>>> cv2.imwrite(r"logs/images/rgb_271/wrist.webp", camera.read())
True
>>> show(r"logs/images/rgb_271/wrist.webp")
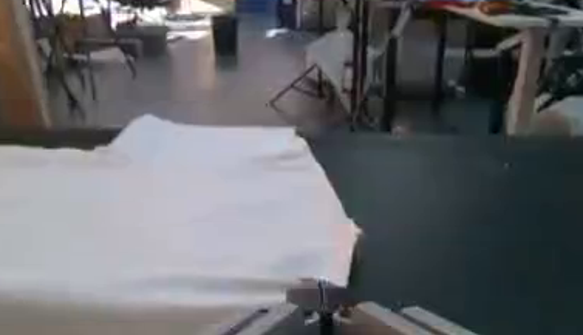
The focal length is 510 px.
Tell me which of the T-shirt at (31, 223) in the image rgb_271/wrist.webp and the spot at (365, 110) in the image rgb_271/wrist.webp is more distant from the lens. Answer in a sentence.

Comparing the spot at (365, 110) in the image rgb_271/wrist.webp and the T-shirt at (31, 223) in the image rgb_271/wrist.webp, the more distant object is the spot at (365, 110) in the image rgb_271/wrist.webp.

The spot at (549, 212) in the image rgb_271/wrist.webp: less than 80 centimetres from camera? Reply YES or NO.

YES.

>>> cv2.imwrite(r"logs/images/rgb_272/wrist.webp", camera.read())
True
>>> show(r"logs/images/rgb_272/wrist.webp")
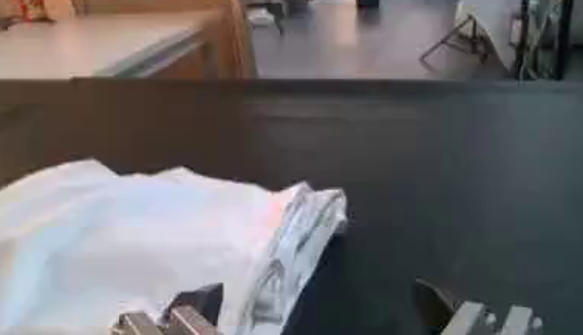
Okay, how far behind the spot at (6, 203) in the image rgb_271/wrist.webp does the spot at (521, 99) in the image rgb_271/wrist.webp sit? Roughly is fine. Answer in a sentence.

Behind the spot at (6, 203) in the image rgb_271/wrist.webp, at a greater camera distance, sits the spot at (521, 99) in the image rgb_271/wrist.webp, by 116 centimetres.

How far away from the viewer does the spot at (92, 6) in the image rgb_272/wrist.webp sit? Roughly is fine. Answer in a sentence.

Along the camera's viewing axis, the spot at (92, 6) in the image rgb_272/wrist.webp is 170 centimetres out.

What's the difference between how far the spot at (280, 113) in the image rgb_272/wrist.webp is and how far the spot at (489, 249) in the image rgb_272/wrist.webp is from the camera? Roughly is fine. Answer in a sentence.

The additional distance from the camera to the spot at (280, 113) in the image rgb_272/wrist.webp, beyond the spot at (489, 249) in the image rgb_272/wrist.webp, is 28 centimetres.

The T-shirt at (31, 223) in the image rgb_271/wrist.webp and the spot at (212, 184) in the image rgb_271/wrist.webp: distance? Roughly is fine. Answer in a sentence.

The segment joining the T-shirt at (31, 223) in the image rgb_271/wrist.webp and the spot at (212, 184) in the image rgb_271/wrist.webp has a length of 14 centimetres.

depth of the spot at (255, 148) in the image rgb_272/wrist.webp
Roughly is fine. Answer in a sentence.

The spot at (255, 148) in the image rgb_272/wrist.webp has a depth from the camera of 54 centimetres.

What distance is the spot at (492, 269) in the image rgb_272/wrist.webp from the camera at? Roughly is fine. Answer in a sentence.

Along the camera's viewing axis, the spot at (492, 269) in the image rgb_272/wrist.webp is 33 centimetres out.

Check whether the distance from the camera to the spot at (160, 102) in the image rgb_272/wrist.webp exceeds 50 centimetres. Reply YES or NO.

YES.

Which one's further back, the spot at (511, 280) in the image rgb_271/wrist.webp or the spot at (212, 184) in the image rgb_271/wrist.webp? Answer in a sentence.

Looking at the spot at (511, 280) in the image rgb_271/wrist.webp and the spot at (212, 184) in the image rgb_271/wrist.webp, the one further back is the spot at (212, 184) in the image rgb_271/wrist.webp.

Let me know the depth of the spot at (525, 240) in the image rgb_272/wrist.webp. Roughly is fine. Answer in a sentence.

By my estimate, the spot at (525, 240) in the image rgb_272/wrist.webp is 36 centimetres from the camera.

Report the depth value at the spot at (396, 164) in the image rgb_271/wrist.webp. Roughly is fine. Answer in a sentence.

The range from the camera to the spot at (396, 164) in the image rgb_271/wrist.webp is 49 centimetres.

